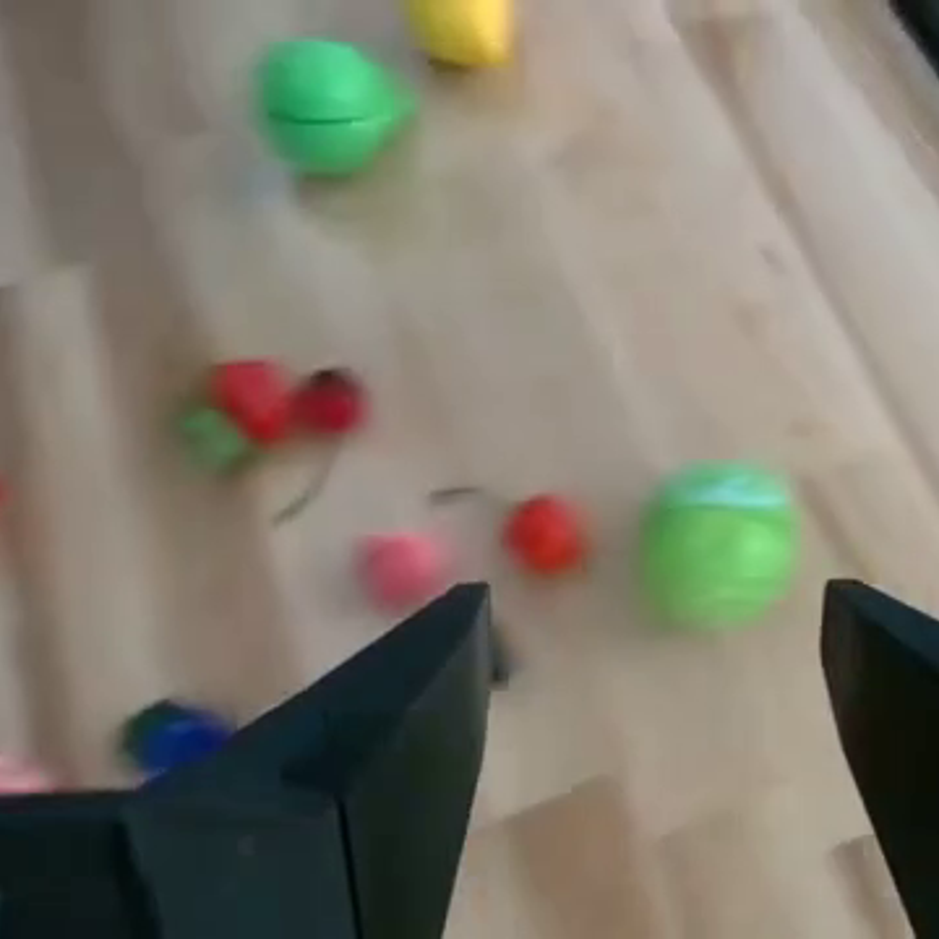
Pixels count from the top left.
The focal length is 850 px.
Prompt: To look directly at the green ball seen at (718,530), should a person sharing the camera's viewpoint turn left or right?
Response: Right

Prompt: Splitting the image down the middle, would the left piece hold more or less of the green ball than the right piece?
Response: Less

